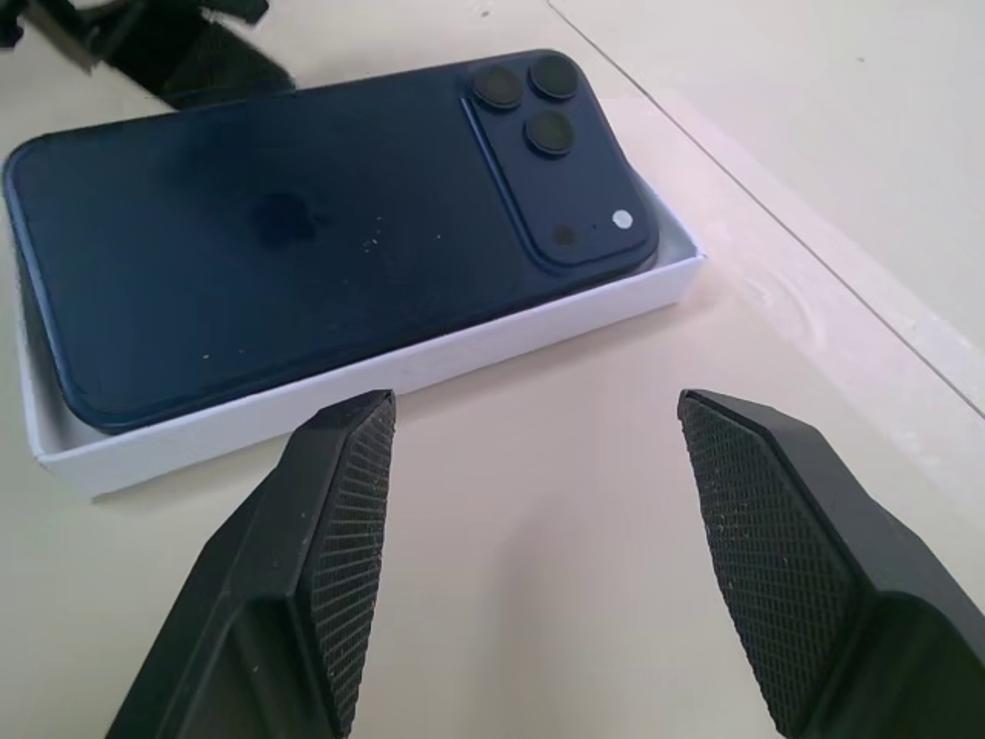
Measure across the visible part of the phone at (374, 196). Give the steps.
True span ≈ 16.1 cm
Edge pixels: (36, 298), (608, 126)
Apparent span = √((608 − 36)² + (298 − 126)²) = 597 px
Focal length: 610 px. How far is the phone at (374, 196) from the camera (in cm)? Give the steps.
Distance from the camera = focal length × true span / apparent span = 610 × 16.1 / 597 = 16.5 cm
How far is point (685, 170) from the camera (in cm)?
23.8
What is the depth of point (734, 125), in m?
0.259
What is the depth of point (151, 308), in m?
0.138
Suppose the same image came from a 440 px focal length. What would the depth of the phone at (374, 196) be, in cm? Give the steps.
Distance from the camera = focal length × true span / apparent span = 440 × 16.1 / 597 = 11.9 cm
